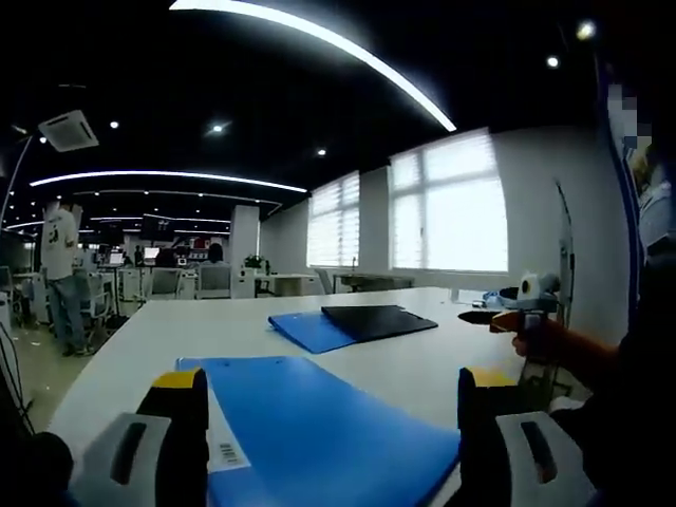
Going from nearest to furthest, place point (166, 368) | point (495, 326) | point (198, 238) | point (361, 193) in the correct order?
point (495, 326) < point (166, 368) < point (361, 193) < point (198, 238)

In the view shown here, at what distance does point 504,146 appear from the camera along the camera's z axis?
5.662 ft

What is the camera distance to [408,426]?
7.95 inches

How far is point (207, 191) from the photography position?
477.1cm

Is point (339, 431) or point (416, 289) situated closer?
point (339, 431)

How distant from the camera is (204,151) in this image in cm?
299.6

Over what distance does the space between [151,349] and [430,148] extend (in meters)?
3.37

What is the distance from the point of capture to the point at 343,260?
13.813 ft

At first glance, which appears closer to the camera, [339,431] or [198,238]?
[339,431]

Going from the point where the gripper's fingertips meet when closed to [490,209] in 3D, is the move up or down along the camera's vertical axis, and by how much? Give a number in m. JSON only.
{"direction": "up", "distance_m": 0.709}

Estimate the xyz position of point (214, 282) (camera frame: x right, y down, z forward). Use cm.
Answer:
(-150.2, 17.4, 250.3)

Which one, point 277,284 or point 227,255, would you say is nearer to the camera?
point 277,284

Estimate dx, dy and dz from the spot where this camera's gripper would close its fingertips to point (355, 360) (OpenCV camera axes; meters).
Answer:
(0.043, 0.134, 0.297)

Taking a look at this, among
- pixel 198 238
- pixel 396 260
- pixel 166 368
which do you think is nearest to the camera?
pixel 166 368

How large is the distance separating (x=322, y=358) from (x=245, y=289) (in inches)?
124.83

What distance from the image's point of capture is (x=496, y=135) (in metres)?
1.77

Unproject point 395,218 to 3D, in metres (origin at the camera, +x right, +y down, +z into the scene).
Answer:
(0.890, -0.747, 3.170)

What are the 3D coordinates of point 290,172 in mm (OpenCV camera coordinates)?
(-920, -1987, 4275)

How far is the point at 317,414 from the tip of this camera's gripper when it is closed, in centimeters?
14.9

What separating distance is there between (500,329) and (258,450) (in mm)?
311

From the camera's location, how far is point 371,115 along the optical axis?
2.50 m

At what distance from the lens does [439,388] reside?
0.942ft

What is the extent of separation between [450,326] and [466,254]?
2.04 metres

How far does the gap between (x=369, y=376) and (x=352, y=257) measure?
368.3 centimetres

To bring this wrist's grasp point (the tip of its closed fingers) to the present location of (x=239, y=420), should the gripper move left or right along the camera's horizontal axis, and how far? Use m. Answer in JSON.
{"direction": "left", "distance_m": 0.092}

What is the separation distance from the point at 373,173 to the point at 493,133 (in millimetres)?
2104

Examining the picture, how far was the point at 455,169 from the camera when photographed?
2.31 metres
